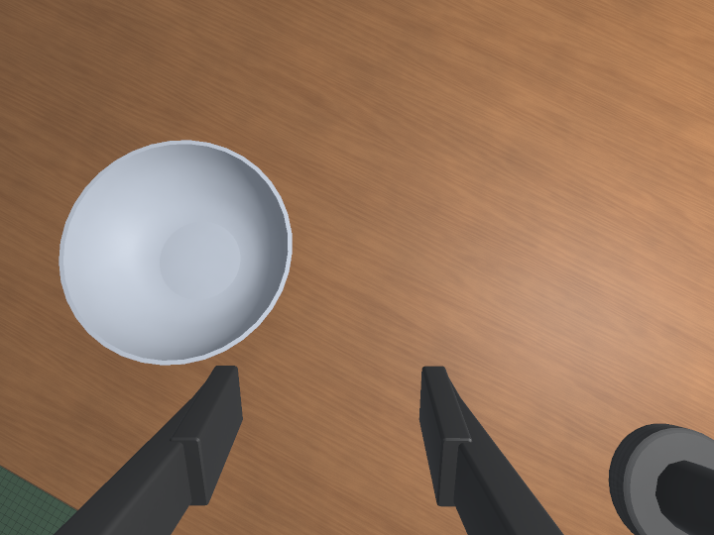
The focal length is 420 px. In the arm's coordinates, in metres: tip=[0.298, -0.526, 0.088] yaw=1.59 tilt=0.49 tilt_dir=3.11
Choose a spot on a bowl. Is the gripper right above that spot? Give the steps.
Bowl: pixel (176, 253)
Spot straight below the gripper: (339, 364)
Offset right in the image ~ -0.132 m
Offset up in the image ~ 0.089 m
Image right, in the arm's axes = (cos(yaw), sin(yaw)) = (cos(1.59), sin(1.59)) = (-0.019, 1.000)
Image up, in the arm's axes = (-sin(yaw), cos(yaw)) = (-1.000, -0.019)
Move = offset right * image right + offset up * image up = -0.132 * (-0.019, 1.000) + 0.089 * (-1.000, -0.019) = (-0.086, -0.134) m
New position = tip + move = (0.298, -0.526) + (-0.086, -0.134) = (0.212, -0.660) m
Length of the move = sqrt((-0.086)**2 + (-0.134)**2) = 0.159 m
Lined up (within 0.02 m)? 0.159 >= 0.02, so no
